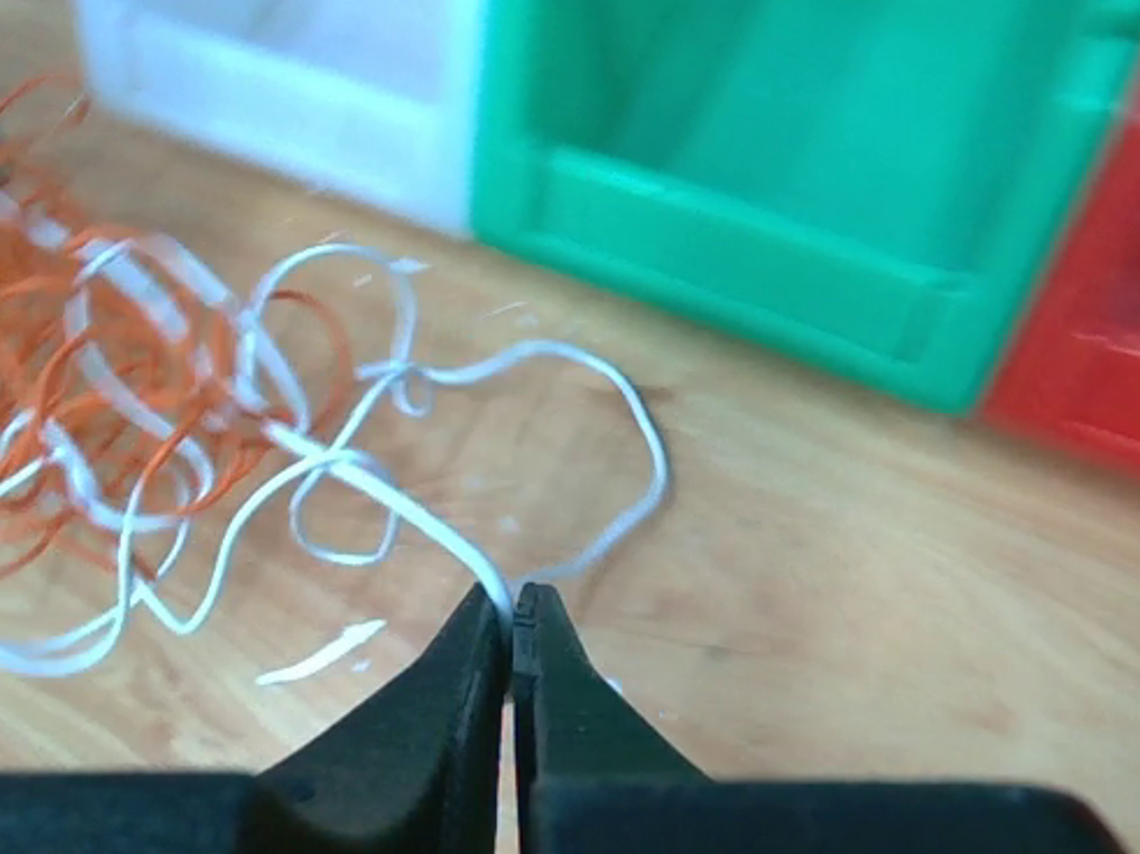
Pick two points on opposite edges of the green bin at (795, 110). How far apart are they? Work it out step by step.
True span ≈ 12.5 cm
Opposite edges: (477, 170), (1092, 170)
Span in the image = 1092 - 477 = 615 px
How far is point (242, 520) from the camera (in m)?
0.261
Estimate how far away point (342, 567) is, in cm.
25.3
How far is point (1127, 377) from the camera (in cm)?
18.8
